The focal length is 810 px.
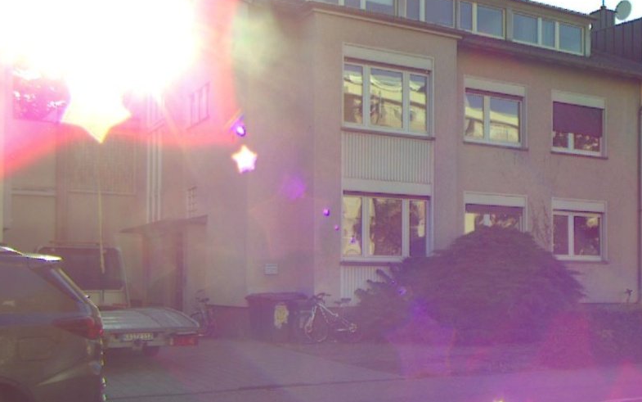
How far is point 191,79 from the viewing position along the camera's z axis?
76.5ft

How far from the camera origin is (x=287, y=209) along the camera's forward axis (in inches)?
779

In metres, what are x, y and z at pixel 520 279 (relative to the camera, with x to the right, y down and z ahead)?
(4.69, 1.77, 18.55)

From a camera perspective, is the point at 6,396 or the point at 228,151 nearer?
the point at 6,396

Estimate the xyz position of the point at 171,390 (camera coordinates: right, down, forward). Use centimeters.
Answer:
(-197, 241, 1071)

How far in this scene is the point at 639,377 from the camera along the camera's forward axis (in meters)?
12.1

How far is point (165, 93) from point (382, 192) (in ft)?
25.8

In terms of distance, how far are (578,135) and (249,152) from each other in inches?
519

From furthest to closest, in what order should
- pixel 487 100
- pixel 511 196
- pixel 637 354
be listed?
pixel 487 100 → pixel 511 196 → pixel 637 354

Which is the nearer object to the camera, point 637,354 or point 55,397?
point 55,397

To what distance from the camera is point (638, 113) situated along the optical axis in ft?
83.3

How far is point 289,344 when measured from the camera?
54.4ft

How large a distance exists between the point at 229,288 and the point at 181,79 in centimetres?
722

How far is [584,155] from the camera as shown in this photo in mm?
24345

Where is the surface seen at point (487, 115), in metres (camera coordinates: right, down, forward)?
(5.17, -2.52, 24.84)

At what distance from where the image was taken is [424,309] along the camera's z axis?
18.5 metres

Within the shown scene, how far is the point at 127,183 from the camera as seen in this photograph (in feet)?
97.1

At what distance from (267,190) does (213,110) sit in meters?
3.17

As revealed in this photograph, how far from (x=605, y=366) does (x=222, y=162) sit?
10977 millimetres

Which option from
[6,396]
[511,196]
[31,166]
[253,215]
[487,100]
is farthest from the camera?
[31,166]

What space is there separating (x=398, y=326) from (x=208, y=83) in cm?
833

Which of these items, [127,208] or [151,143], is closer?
[151,143]

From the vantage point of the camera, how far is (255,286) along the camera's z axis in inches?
758
